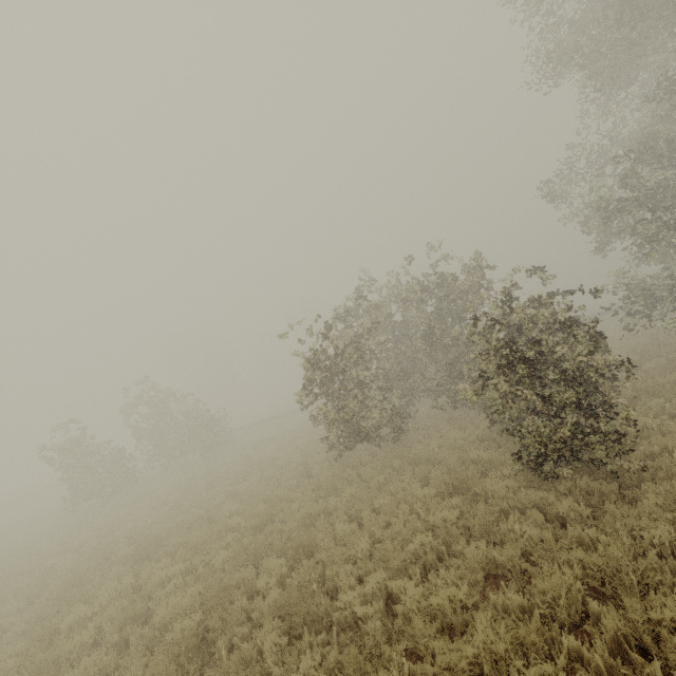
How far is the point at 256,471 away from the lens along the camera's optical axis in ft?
54.4

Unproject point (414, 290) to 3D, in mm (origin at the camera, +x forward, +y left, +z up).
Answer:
(13141, -2977, 1827)

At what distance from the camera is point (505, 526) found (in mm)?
6332

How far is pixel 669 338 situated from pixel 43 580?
1058 inches

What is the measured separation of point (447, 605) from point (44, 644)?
8.77m

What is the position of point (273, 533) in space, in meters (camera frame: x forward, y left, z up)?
(8.52, 1.64, -4.94)

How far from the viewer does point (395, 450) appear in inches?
489

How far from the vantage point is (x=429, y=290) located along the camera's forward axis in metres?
14.3

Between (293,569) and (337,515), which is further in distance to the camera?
(337,515)

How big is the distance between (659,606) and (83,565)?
14851mm

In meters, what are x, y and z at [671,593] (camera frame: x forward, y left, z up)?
(4.18, -4.12, -3.16)

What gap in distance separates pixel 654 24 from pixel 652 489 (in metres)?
15.0

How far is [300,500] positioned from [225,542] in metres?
2.55

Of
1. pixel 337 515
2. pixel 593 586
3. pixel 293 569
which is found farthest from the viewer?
pixel 337 515

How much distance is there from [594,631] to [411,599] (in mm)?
2384

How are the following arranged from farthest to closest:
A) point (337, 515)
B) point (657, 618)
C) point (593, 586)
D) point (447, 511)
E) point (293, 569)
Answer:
point (337, 515), point (293, 569), point (447, 511), point (593, 586), point (657, 618)

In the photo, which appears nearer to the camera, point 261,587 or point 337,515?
point 261,587

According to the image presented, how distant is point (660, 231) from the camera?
36.1 feet

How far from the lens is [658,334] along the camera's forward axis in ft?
55.4

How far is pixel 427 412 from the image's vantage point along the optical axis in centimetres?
1705

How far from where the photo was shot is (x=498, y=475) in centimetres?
854

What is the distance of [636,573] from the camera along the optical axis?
4.52 m

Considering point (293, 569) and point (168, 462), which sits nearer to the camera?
point (293, 569)
